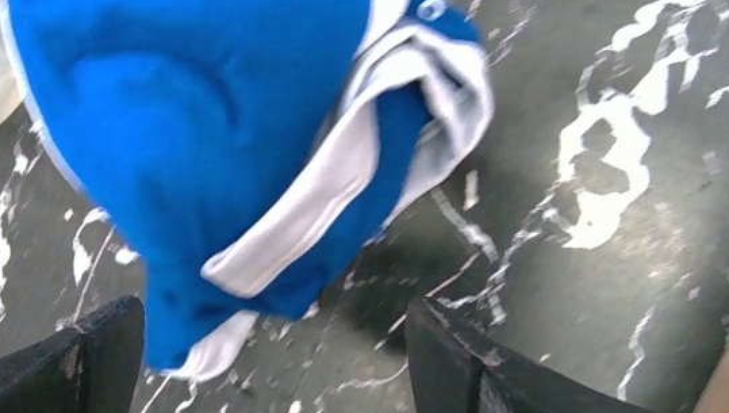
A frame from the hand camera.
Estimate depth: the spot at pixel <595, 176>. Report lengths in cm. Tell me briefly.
About 17 centimeters from the camera.
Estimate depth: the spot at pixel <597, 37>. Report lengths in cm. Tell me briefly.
About 17 centimeters from the camera.
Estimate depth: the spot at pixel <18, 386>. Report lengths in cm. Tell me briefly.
About 8 centimeters from the camera.
